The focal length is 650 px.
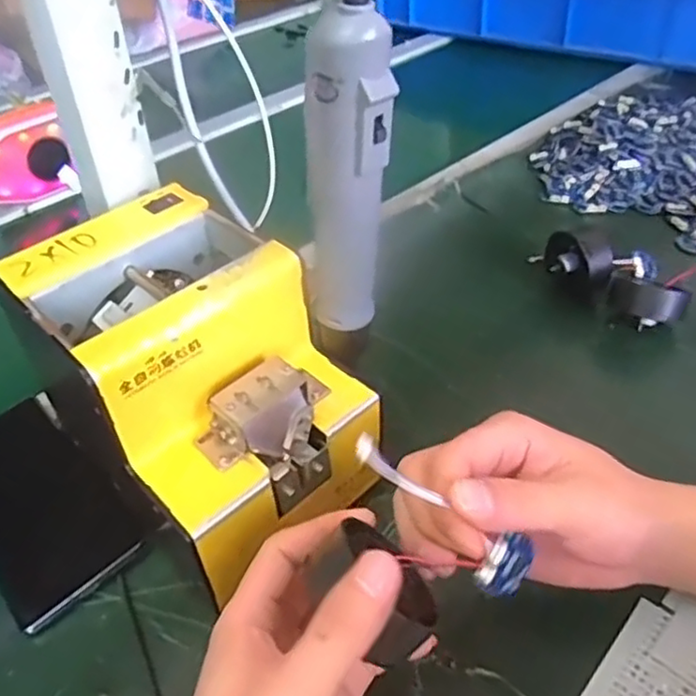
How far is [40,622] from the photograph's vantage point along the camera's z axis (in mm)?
347

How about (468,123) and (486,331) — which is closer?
(486,331)

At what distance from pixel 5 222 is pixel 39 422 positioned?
38.6 centimetres

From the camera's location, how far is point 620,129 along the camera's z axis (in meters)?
0.675

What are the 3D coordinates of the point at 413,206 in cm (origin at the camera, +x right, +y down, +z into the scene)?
(6.1, -13.3, 60.9)

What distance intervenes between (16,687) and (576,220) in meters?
0.561

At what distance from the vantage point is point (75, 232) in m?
0.362

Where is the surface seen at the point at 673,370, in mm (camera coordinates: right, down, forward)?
(232, 16, 477)

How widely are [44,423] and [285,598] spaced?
0.247m

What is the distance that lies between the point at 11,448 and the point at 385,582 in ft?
0.991

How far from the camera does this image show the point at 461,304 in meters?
0.544

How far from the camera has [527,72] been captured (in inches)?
40.09

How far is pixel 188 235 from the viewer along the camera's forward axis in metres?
0.382

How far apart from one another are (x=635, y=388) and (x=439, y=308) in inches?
6.22

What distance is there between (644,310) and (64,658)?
425 millimetres

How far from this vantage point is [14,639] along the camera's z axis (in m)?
0.345

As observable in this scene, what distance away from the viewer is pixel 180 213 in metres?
0.379

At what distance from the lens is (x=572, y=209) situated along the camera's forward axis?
638 mm

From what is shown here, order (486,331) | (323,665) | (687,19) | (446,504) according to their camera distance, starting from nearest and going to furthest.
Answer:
(323,665) < (446,504) < (486,331) < (687,19)

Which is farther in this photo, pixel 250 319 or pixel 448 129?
pixel 448 129

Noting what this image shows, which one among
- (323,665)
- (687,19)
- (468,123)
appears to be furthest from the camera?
(468,123)

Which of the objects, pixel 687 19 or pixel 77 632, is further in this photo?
pixel 687 19

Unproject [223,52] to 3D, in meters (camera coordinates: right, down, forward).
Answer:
(-0.231, -0.552, 1.185)
